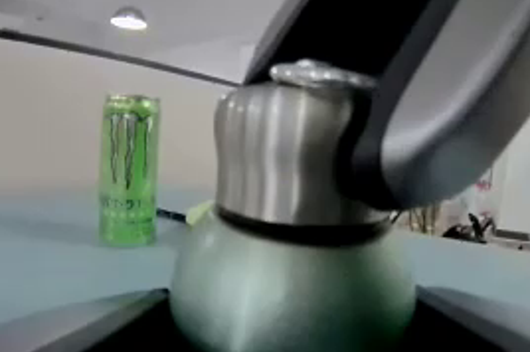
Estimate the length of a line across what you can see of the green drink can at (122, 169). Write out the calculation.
Physical size ≈ 5.1 cm
Edges: (101, 169), (157, 171)
Apparent size = √((157 − 101)² + (171 − 169)²) = 56 px
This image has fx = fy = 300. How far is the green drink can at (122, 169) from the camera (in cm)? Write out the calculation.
Distance from the camera = focal length × physical size ÷ apparent size = 300 × 5.1 ÷ 56 = 27.3 cm
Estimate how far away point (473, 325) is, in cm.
7.5
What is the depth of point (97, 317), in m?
0.081
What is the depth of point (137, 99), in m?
0.254
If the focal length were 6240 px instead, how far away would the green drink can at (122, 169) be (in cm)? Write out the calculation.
Distance from the camera = focal length × physical size ÷ apparent size = 6240 × 5.1 ÷ 56 = 568.3 cm
